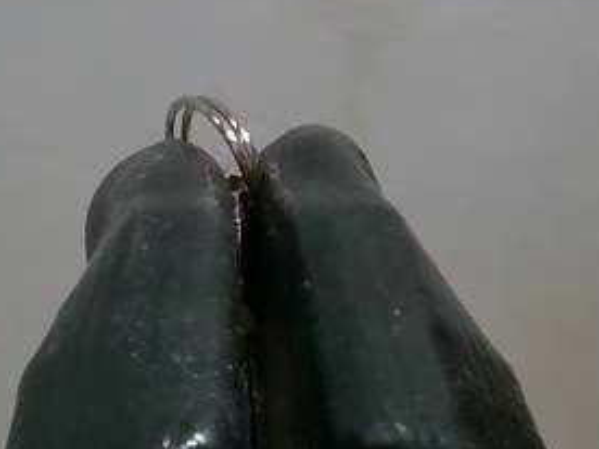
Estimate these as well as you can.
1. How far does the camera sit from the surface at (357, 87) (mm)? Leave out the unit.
452
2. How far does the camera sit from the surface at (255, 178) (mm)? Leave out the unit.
88
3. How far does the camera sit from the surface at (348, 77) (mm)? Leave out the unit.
449
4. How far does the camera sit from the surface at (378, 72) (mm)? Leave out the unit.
450
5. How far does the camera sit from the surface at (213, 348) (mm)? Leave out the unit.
63
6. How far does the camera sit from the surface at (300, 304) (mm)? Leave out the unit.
69
